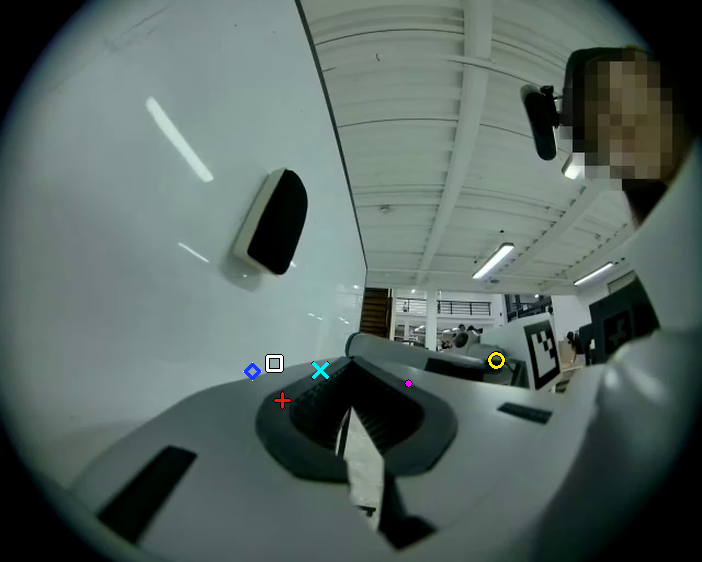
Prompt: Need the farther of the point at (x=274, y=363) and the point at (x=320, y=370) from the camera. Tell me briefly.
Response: Farther: the point at (x=274, y=363)

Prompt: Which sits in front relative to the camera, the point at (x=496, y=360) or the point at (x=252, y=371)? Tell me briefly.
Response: The point at (x=496, y=360) is closer to the camera.

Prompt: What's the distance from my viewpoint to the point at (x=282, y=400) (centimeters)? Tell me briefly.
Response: Estimated at 4.3 cm.

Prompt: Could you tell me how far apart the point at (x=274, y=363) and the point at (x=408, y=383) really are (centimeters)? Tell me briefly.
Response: ~22.0 cm

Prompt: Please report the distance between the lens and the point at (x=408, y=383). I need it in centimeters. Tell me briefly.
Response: It's roughly 5.4 cm from the lens.

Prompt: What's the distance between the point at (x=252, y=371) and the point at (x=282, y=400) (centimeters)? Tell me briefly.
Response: Roughly 17.6 cm.

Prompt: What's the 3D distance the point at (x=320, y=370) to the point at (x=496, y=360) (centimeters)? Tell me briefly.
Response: I'd say 12.6 cm.

